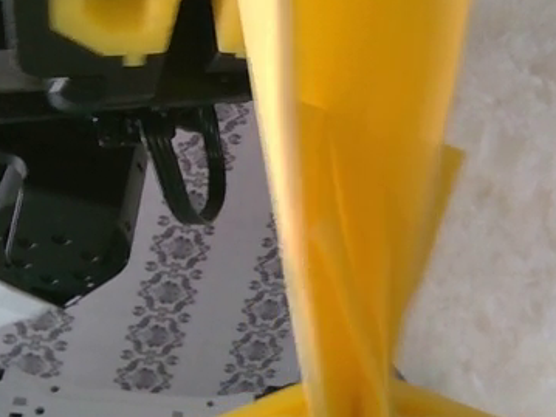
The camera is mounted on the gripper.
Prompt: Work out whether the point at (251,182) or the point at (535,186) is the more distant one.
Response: the point at (251,182)

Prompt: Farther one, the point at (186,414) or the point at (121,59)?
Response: the point at (186,414)

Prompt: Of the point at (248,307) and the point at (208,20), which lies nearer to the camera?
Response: the point at (208,20)

